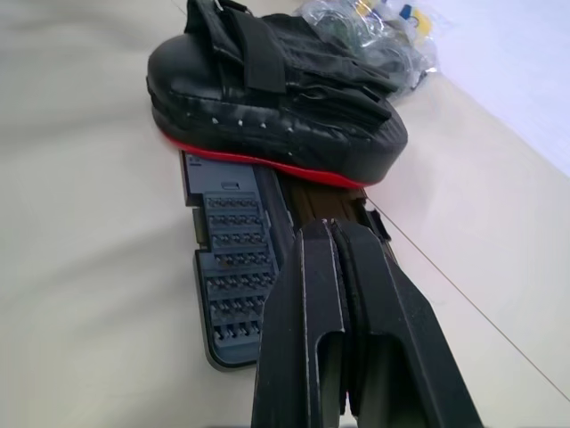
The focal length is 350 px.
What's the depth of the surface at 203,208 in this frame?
Its depth is about 0.270 metres.

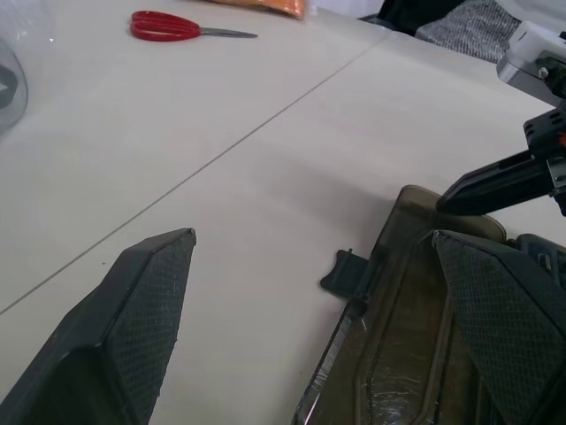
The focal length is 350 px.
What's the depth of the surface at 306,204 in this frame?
Its depth is about 0.252 metres.

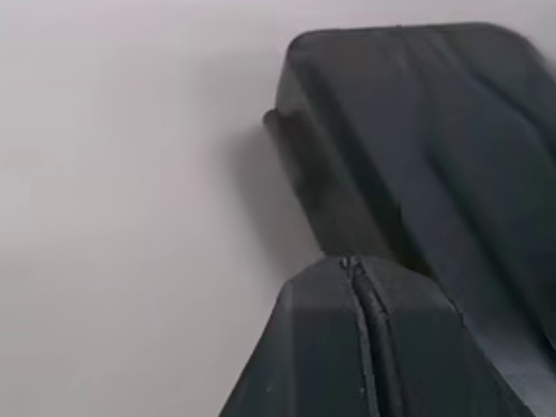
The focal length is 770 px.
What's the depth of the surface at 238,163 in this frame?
Its depth is about 0.199 metres.

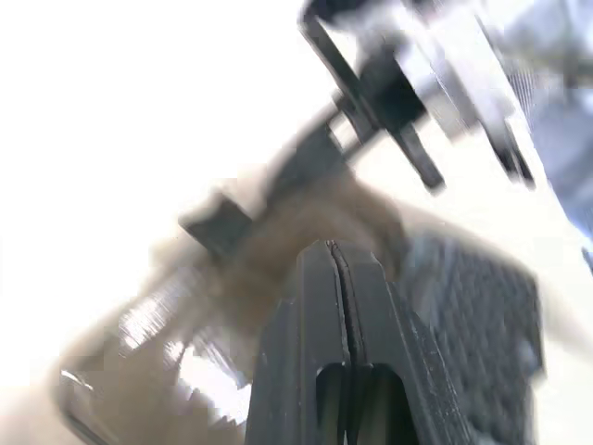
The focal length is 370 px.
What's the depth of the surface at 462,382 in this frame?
Its depth is about 0.188 metres.

